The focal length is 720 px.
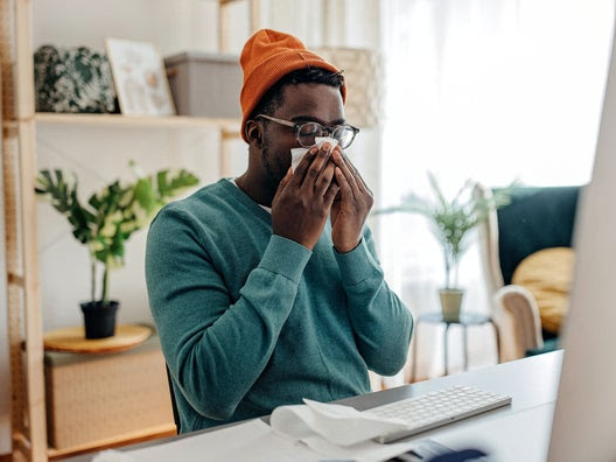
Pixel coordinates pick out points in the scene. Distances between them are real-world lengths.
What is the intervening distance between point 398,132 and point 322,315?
2.34 meters

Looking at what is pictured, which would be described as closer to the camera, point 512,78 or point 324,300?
point 324,300

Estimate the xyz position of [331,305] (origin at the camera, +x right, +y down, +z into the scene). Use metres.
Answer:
(0.04, 0.12, 1.15)

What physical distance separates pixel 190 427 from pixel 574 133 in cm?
259

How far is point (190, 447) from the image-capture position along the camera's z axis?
0.76 m

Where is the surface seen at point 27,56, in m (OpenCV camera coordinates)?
(-0.82, -0.51, 2.14)

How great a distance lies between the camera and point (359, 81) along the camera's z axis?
259 centimetres

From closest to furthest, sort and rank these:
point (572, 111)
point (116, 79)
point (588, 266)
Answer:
point (588, 266) → point (116, 79) → point (572, 111)

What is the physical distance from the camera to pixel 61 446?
89.4 inches

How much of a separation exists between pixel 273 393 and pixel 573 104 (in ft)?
8.38

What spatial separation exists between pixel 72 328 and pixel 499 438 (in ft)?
6.69

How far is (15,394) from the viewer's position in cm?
245

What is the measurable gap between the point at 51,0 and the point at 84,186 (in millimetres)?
639

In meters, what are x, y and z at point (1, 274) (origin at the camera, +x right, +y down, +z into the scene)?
(-1.03, 0.15, 2.47)

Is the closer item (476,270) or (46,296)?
(46,296)

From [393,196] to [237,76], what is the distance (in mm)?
1076

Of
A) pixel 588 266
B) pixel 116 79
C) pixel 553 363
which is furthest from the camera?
pixel 116 79

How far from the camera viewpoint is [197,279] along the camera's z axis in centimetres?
102

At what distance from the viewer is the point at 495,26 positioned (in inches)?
129

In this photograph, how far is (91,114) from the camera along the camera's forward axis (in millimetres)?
2300

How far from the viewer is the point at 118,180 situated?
2.48 metres

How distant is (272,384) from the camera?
104cm
